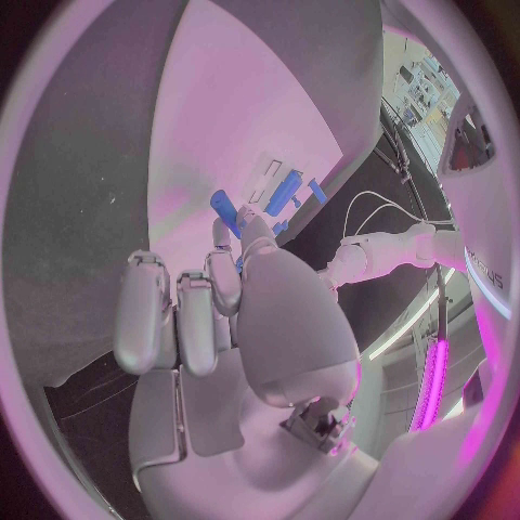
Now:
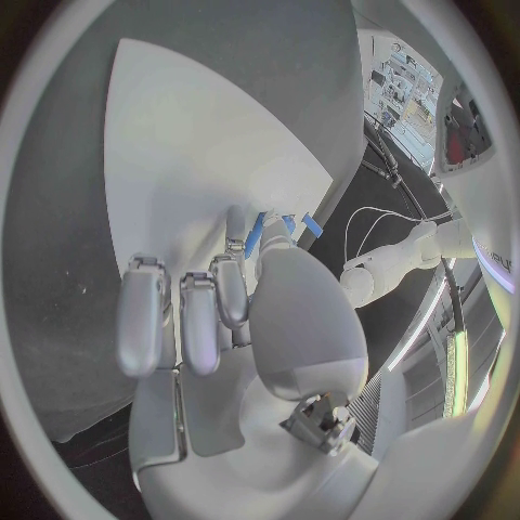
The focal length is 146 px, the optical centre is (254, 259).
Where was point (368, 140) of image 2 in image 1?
[384, 129]
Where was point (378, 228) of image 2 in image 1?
[380, 214]
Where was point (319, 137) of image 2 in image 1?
[335, 111]
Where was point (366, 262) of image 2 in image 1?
[363, 242]
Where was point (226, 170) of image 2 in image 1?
[256, 119]
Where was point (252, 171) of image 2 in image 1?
[275, 125]
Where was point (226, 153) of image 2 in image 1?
[258, 105]
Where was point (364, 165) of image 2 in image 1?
[376, 153]
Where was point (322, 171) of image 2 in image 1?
[334, 144]
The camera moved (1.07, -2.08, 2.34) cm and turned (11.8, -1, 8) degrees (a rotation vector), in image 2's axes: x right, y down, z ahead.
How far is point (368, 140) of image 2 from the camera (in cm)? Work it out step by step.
Match in image 1: (384, 129)
Lens distortion: too large to triangulate
Depth by eye: about 47.6 cm
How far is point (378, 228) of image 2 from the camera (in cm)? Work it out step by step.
Match in image 1: (380, 214)
Lens distortion: too large to triangulate
Depth by eye: about 57.1 cm
